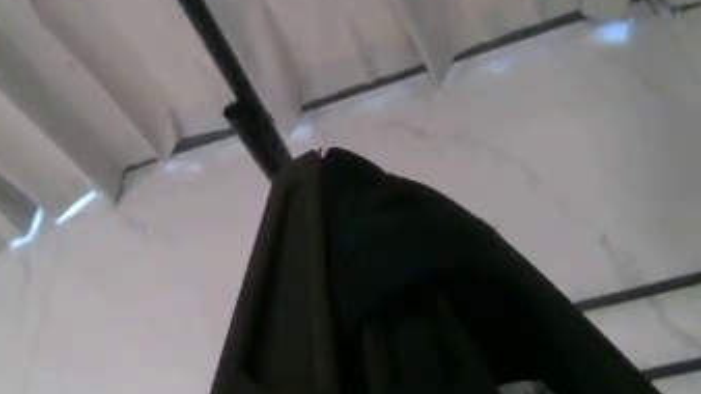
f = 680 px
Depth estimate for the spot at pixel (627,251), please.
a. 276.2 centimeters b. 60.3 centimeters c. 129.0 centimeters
c
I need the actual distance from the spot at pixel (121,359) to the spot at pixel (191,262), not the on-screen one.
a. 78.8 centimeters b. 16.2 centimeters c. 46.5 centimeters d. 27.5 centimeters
d
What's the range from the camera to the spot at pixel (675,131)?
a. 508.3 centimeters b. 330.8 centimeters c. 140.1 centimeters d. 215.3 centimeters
c
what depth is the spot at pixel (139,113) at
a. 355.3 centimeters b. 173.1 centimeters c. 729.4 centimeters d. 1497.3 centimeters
b
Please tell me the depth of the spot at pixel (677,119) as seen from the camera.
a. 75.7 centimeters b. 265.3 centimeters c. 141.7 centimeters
c
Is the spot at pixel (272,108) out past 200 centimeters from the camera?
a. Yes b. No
b
